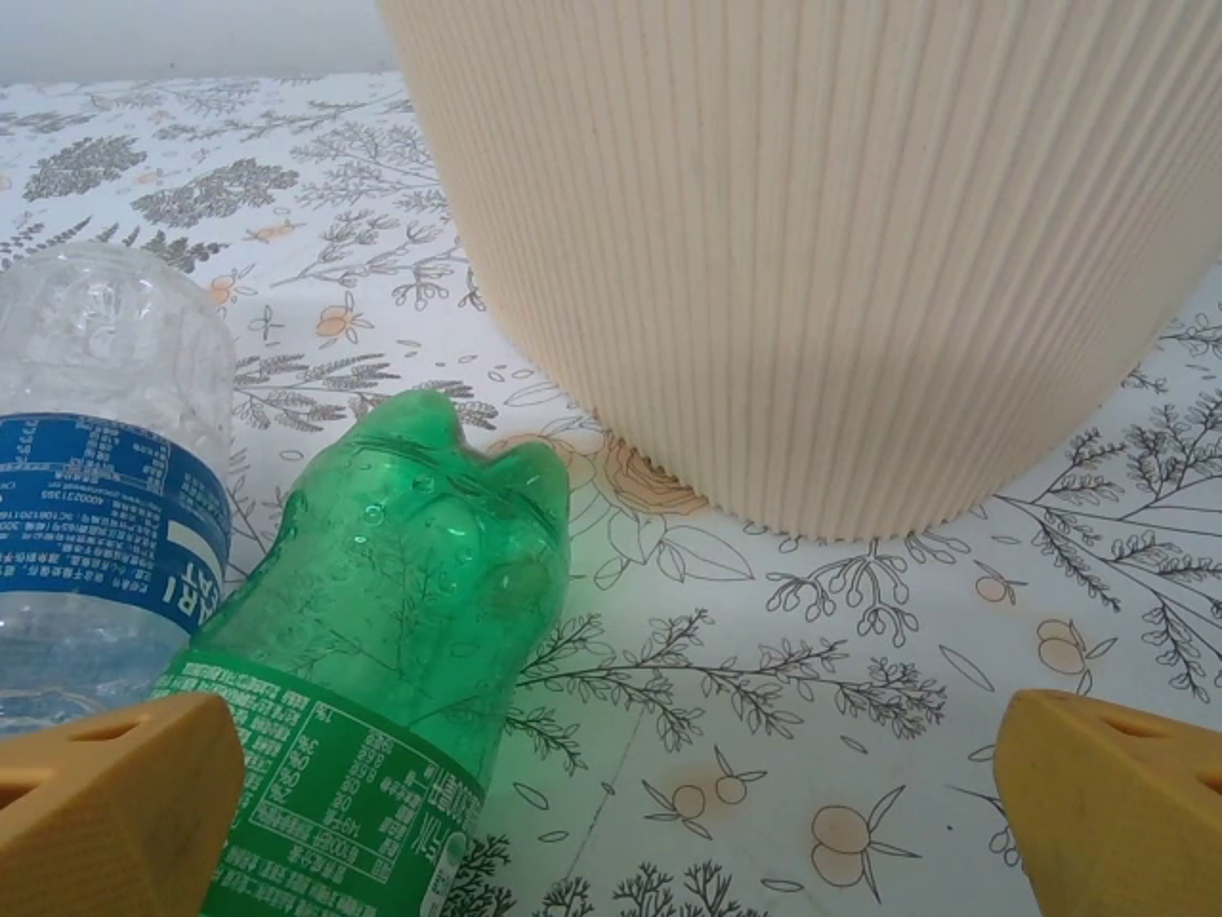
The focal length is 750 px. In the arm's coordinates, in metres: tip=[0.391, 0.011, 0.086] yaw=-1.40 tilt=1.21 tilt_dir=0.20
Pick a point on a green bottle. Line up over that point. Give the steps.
Green bottle: pixel (382, 650)
Going straight down, the gripper lands at: (649, 880)
Gap right in the image ≈ -0.040 m
Gap up in the image ≈ 0.023 m
Image right, in the arm's axes = (cos(yaw), sin(yaw)) = (cos(-1.40), sin(-1.40)) = (0.170, -0.985)
Image up, in the arm's axes = (-sin(yaw), cos(yaw)) = (0.985, 0.170)
Move = gap right × image right + gap up × image up = -0.040 × (0.170, -0.985) + 0.023 × (0.985, 0.170) = (0.016, 0.043) m
Target = tip + move = (0.391, 0.011) + (0.016, 0.043) = (0.407, 0.054) m
Length of the move = √(0.016² + 0.043²) = 0.046 m
Lined up before the move (within 0.02 m)? 0.046 ≥ 0.02, so no
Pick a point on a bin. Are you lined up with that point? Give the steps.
Bin: pixel (821, 249)
Going straight down, the gripper lands at: (649, 880)
Gap right in the image ≈ 0.037 m
Gap up in the image ≈ 0.072 m
Image right, in the arm's axes = (cos(yaw), sin(yaw)) = (cos(-1.40), sin(-1.40)) = (0.170, -0.985)
Image up, in the arm's axes = (-sin(yaw), cos(yaw)) = (0.985, 0.170)
Move = gap right × image right + gap up × image up = 0.037 × (0.170, -0.985) + 0.072 × (0.985, 0.170) = (0.077, -0.024) m
Target = tip + move = (0.391, 0.011) + (0.077, -0.024) = (0.468, -0.013) m
Length of the move = √(0.077² + (-0.024)²) = 0.081 m
Lined up (within 0.02 m)? 0.081 ≥ 0.02, so no
